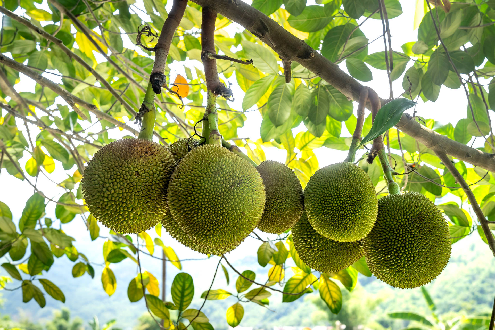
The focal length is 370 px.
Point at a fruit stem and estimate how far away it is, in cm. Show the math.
Position in the image: (148, 115)
Edges: (146, 139), (150, 82)
Apparent size = sqrt((150 - 146)^2 + (139 - 82)^2) = 57 px
Actual size ≈ 14.0 cm
Distance = focal length * actual size / apparent size = 370 * 14.0 / 57 = 90.9 cm
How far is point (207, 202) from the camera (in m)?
0.785
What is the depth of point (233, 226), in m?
0.793
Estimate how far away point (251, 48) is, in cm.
130.3
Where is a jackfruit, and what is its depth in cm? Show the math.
Position in the image: (216, 197)
Edges: (196, 147), (235, 245)
Apparent size = sqrt((235 - 196)^2 + (245 - 147)^2) = 105 px
Actual size ≈ 23.0 cm
Distance = focal length * actual size / apparent size = 370 * 23.0 / 105 = 81.0 cm
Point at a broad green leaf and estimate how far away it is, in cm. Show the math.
Position in the image: (387, 117)
Edges: (361, 144), (407, 99)
Apparent size = sqrt((407 - 361)^2 + (144 - 99)^2) = 64 px
Actual size ≈ 14.1 cm
Distance = focal length * actual size / apparent size = 370 * 14.1 / 64 = 81.5 cm
